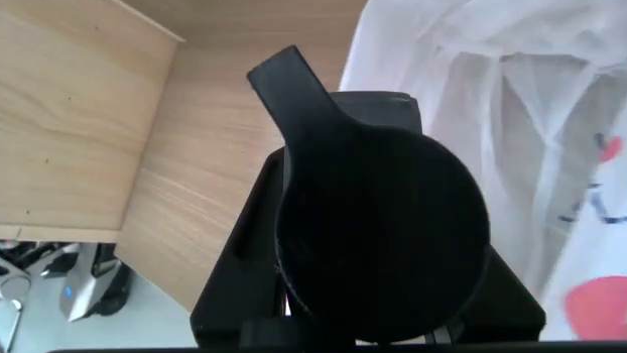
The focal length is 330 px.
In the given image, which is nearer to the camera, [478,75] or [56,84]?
[478,75]

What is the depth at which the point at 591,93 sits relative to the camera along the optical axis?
0.184m

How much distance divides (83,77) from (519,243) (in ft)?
1.545

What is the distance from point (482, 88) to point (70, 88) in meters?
0.434

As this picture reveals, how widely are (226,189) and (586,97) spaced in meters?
0.298

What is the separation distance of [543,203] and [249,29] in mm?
346

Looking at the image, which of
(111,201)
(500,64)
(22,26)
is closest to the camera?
(500,64)

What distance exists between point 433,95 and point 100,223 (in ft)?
1.481

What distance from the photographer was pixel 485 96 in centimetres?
21.5

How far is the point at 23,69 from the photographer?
346 mm

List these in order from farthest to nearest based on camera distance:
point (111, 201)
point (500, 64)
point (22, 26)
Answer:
point (111, 201), point (22, 26), point (500, 64)

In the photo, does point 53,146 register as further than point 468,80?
Yes

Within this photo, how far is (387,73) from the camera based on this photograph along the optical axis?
0.208 metres

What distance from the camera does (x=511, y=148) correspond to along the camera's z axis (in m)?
0.205

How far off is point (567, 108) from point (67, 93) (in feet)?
1.581

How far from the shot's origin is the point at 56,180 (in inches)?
15.67

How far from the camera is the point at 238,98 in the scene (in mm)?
367

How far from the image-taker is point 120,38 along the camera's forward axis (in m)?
0.405

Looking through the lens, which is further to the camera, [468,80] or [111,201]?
[111,201]

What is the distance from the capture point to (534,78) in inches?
7.91

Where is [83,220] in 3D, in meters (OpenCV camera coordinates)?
(-0.305, 0.058, 0.431)

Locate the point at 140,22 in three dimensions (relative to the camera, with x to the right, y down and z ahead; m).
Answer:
(-0.221, -0.197, 0.414)

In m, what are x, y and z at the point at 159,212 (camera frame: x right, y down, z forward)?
(-0.184, 0.043, 0.391)
